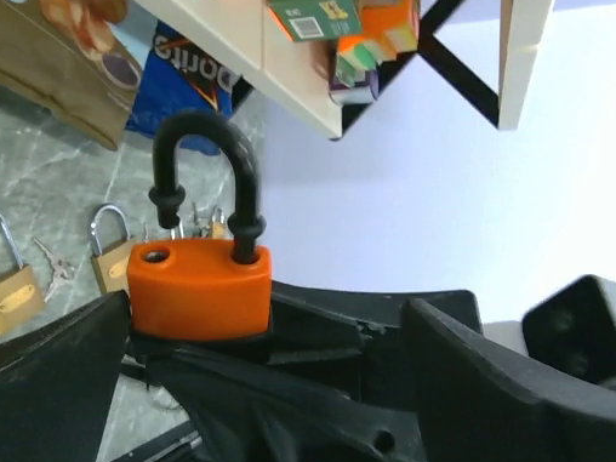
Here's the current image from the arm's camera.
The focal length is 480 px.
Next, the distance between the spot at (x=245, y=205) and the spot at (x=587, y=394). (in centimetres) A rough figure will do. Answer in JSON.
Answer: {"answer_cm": 8}
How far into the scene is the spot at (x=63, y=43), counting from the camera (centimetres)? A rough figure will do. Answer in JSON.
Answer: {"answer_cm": 40}
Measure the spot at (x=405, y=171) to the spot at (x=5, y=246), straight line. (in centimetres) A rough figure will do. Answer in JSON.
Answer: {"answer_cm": 65}
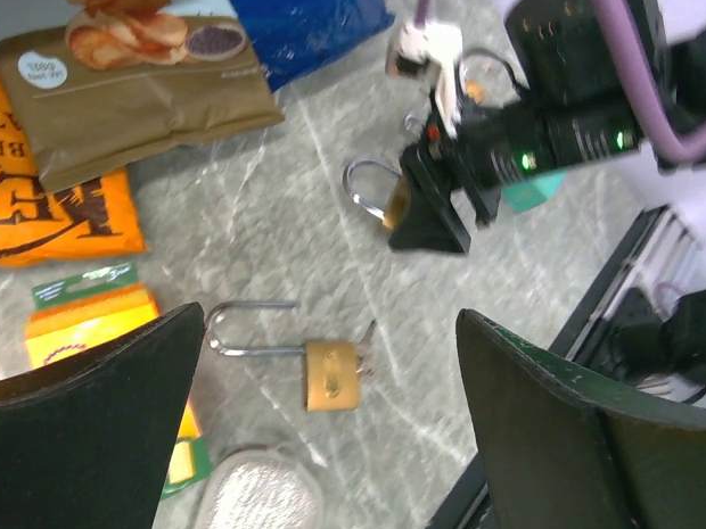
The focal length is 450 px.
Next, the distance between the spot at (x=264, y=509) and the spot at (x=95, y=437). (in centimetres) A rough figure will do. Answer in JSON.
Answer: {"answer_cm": 28}
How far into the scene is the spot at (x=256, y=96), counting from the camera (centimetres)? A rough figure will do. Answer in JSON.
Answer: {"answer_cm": 37}
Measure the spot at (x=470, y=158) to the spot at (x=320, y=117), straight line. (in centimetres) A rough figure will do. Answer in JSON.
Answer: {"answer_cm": 20}
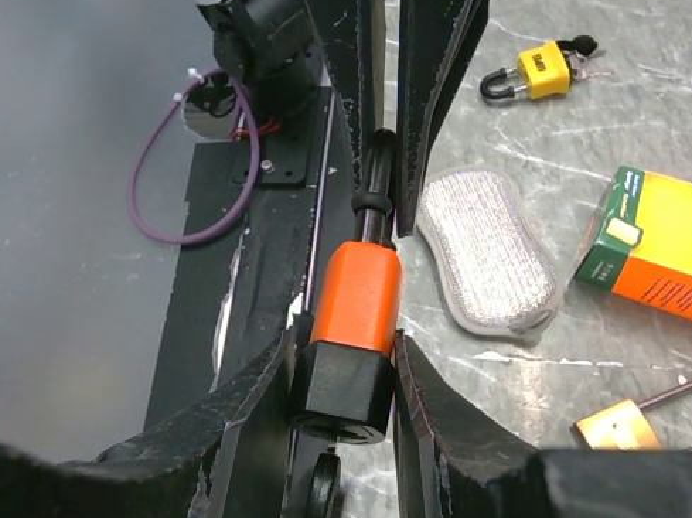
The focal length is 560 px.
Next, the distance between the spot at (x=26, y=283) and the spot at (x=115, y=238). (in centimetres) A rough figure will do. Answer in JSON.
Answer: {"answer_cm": 9}
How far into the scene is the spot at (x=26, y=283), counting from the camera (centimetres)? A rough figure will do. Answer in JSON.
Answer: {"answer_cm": 52}
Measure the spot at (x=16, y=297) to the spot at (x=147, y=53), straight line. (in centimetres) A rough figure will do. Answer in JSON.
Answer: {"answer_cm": 29}
